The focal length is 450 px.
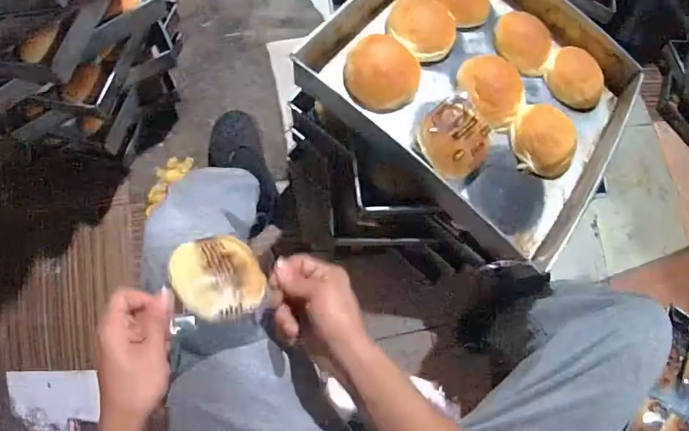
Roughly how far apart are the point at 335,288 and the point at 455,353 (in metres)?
0.654

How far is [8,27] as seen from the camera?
0.554m

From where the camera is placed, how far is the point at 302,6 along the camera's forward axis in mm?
1140

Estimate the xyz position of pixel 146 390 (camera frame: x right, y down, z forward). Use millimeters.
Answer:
(-161, 151, 334)

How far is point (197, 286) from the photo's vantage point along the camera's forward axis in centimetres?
41.6

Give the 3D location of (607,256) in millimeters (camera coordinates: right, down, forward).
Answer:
(730, 110, 1068)

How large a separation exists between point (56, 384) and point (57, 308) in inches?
7.59

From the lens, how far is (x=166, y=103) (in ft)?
3.355

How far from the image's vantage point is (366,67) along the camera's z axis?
0.567 meters

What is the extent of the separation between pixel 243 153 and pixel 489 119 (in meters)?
0.614

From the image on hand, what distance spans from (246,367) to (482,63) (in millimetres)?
502

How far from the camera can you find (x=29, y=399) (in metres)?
0.823

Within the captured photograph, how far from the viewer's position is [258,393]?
1.547 feet

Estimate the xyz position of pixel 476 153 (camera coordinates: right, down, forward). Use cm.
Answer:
(17.0, -7.5, 55.1)

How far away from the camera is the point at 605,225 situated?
1.087 metres

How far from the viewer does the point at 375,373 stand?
422mm
